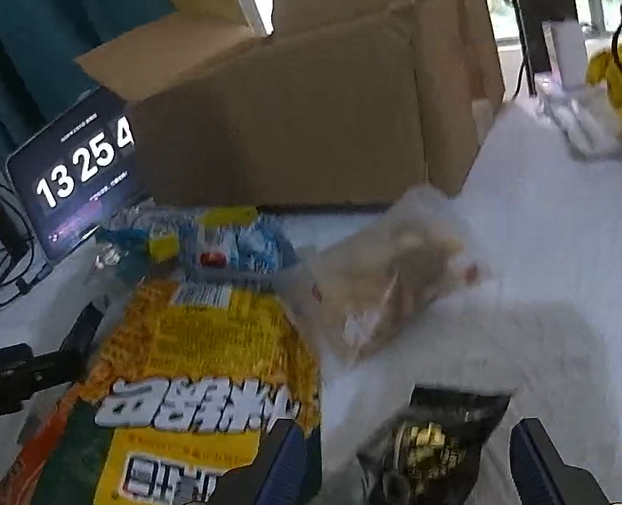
[request] Which lies at a shorter distance from the camera: the surface at (204, 44) or the surface at (260, 67)?
[reply] the surface at (260, 67)
[request] Which lies at a shorter distance from the camera: the surface at (310, 489) or the surface at (618, 216)?
[reply] the surface at (310, 489)
[request] Which lies at a shorter distance from the camera: the surface at (336, 295) or the surface at (99, 296)?
[reply] the surface at (336, 295)
[request] What depth does the camera see the surface at (164, 410) at, in cm?
[reply] about 17.4 centimeters
